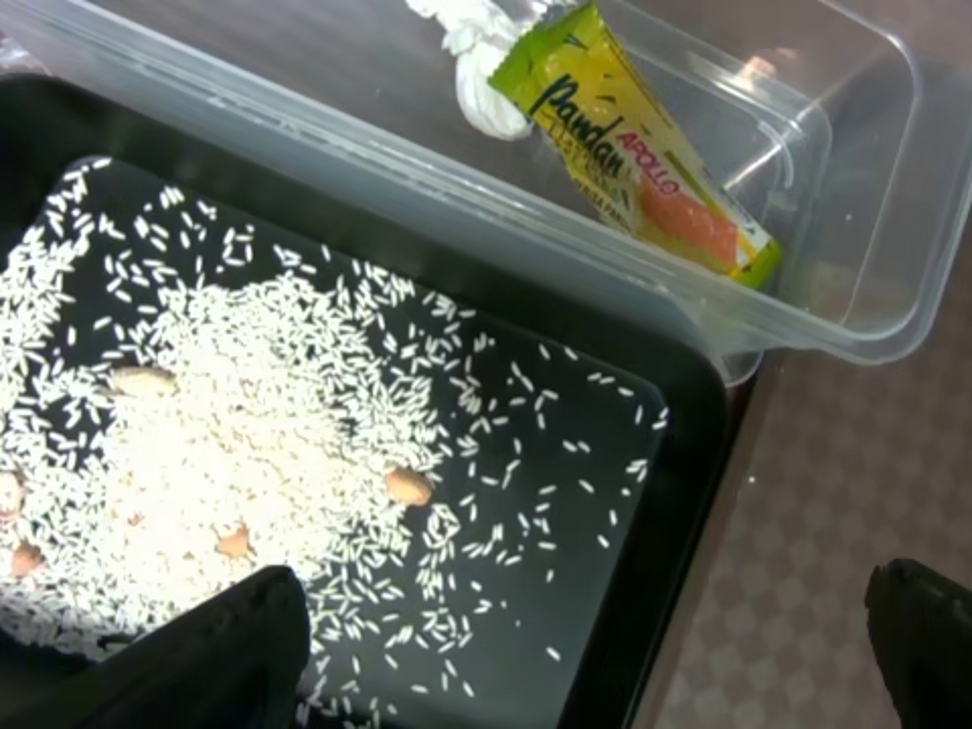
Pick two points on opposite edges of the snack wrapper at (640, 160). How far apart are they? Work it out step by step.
Real size ≈ 4.4 cm
Opposite edges: (591, 202), (679, 129)
Size in pixels = √((679 − 591)² + (202 − 129)²) = 114 px
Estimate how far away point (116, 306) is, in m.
0.24
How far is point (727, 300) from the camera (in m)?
0.18
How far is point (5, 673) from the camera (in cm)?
21.7
